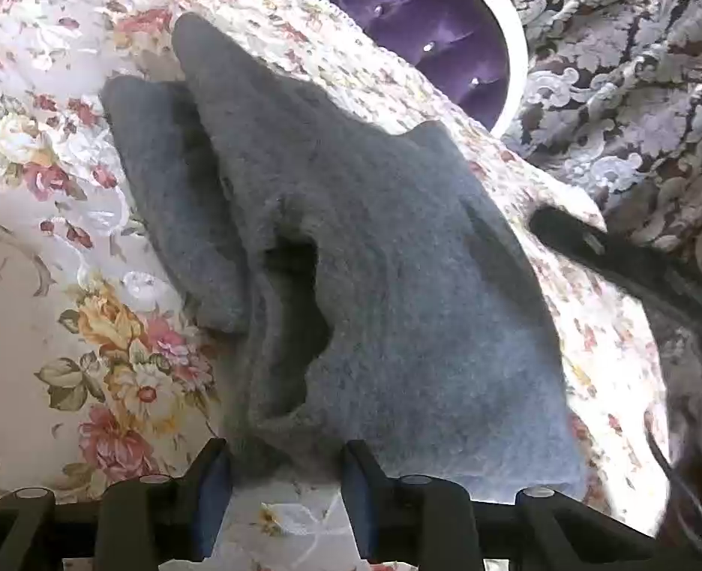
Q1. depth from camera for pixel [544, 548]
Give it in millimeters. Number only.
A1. 74

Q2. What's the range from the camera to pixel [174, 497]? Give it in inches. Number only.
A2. 4

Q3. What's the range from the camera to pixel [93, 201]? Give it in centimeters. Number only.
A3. 18

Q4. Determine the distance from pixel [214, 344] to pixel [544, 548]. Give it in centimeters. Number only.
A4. 13

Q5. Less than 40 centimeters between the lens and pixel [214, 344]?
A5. Yes

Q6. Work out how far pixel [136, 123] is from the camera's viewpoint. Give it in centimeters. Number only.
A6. 21

